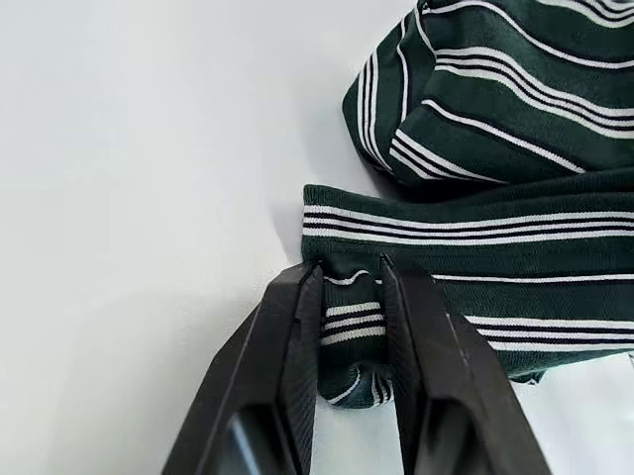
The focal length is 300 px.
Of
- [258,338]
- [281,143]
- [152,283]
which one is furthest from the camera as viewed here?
[281,143]

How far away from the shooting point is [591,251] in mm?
97

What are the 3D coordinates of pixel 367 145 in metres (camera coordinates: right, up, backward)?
(0.018, 0.049, -0.135)

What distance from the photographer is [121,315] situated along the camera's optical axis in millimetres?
79

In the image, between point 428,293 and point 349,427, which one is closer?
point 428,293

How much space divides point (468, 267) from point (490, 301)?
0.043ft

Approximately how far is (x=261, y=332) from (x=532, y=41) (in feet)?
0.430

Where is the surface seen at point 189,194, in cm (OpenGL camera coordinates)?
(-4.5, 2.0, -9.9)

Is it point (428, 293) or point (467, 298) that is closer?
point (428, 293)

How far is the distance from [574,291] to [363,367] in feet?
0.243

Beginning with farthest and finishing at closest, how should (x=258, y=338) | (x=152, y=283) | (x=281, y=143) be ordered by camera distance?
(x=281, y=143) → (x=152, y=283) → (x=258, y=338)

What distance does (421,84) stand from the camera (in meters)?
0.120

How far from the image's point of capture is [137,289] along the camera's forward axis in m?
0.083

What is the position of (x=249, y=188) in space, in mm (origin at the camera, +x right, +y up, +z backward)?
(-29, 24, -111)

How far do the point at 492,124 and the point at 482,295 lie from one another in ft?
0.206

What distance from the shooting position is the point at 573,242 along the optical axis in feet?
0.323

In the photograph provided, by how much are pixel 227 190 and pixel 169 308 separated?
45mm

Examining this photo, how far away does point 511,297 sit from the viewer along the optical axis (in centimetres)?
9.9

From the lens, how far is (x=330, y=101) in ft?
0.503

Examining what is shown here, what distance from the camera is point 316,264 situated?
9.4cm

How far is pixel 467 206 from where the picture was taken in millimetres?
109

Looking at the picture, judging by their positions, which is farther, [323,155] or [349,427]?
[323,155]

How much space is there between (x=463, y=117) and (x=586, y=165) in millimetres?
46
